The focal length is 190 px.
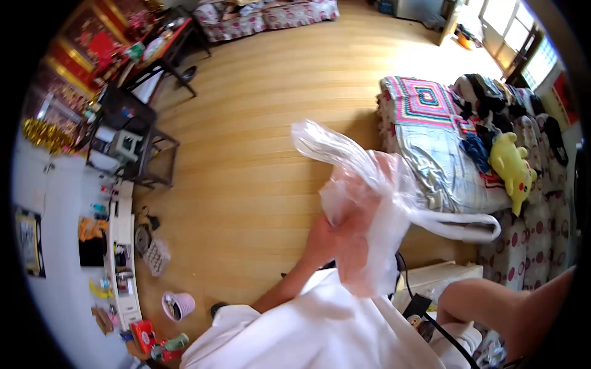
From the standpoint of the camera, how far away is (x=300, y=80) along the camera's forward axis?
1762mm

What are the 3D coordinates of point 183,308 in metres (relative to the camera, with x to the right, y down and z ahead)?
(-1.070, 1.112, 1.218)

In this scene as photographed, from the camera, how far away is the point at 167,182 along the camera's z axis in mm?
1675

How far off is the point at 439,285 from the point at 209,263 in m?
1.738

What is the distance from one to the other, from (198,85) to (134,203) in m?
1.799

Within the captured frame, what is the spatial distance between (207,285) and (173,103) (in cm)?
226.6

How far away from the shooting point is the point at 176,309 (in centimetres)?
120.1

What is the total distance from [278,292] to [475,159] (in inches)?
53.94

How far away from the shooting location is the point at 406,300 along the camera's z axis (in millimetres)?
753

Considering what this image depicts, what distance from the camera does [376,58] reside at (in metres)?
1.671

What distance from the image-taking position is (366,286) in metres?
0.291

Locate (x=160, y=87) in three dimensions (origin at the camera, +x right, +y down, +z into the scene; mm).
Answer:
(-2245, -1600, 2097)

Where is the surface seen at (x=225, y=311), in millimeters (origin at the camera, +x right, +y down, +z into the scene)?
(-153, 257, 306)

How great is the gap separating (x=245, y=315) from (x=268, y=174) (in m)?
1.329

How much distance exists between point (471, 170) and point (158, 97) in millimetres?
3616

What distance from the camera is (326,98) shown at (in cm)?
170.6

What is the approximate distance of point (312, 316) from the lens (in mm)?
274

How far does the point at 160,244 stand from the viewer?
62.76 inches
